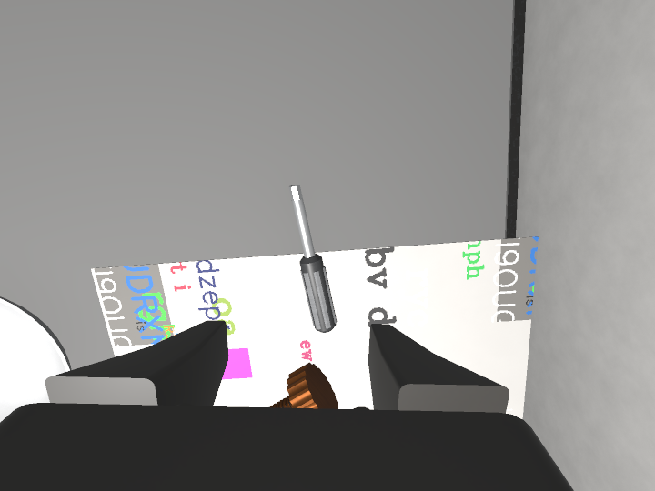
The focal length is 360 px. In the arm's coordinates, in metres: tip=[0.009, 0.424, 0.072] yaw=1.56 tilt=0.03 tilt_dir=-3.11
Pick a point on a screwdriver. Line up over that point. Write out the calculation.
Screwdriver: at (313, 270)
Going straight down, the gripper lands at: (315, 237)
Gap right in the picture ~ -0.001 m
Gap up in the picture ~ -0.020 m
Picture right, in the arm's axes = (cos(yaw), sin(yaw)) = (cos(1.56), sin(1.56)) = (0.011, 1.000)
Picture up, in the arm's axes = (-sin(yaw), cos(yaw)) = (-1.000, 0.011)
Move = gap right * picture right + gap up * picture up = -0.001 * (0.011, 1.000) + (-0.020) * (-1.000, 0.011) = (0.020, -0.001) m
Target = tip + move = (0.009, 0.424) + (0.020, -0.001) = (0.029, 0.423) m
Length of the move = sqrt(0.020**2 + (-0.001)**2) = 0.02002 m
Lined up before moving (within 0.02 m)? 0.02002 >= 0.02, so no
